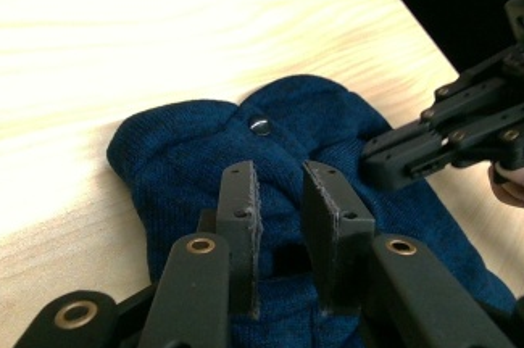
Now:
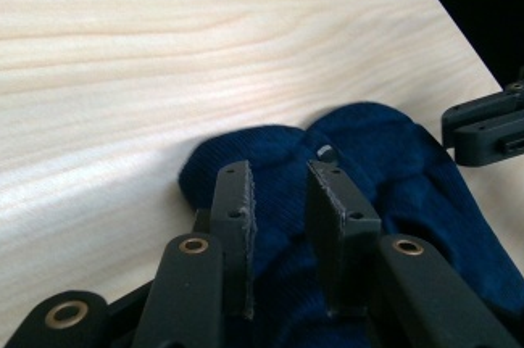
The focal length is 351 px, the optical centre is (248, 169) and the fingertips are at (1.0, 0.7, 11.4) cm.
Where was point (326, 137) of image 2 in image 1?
[258, 109]
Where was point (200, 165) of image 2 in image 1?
[124, 138]
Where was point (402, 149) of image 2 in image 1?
[334, 115]
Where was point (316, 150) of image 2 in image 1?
[250, 123]
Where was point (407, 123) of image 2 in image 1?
[340, 91]
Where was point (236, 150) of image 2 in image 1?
[160, 123]
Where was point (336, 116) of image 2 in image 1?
[269, 90]
